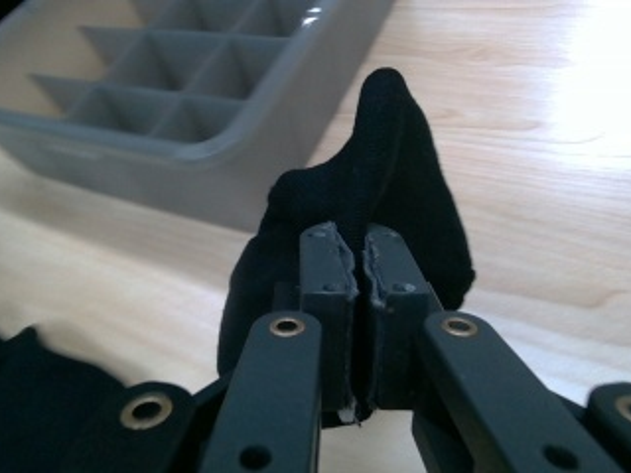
depth from camera for the sock at 389,186 Answer: Estimated at 4.7 inches.
If you measured from the camera, would the surface at 247,142 or the surface at 312,154 be closer? Answer: The surface at 247,142 is nearer.
Would the surface at 350,298 be farther from the viewpoint than the surface at 600,109? Answer: no
Please tell me the depth of the surface at 215,58 as seen from the camera. Answer: The depth is 10.7 inches.
At what distance from the camera does the surface at 328,142 appear? Answer: Maybe 10.7 inches.
How far does the surface at 308,115 lie from the point of view of this shot? Answer: It's 9.6 inches away.
Give me the direct distance from the sock at 389,186 to the surface at 308,115. Answer: It's about 5.5 inches.
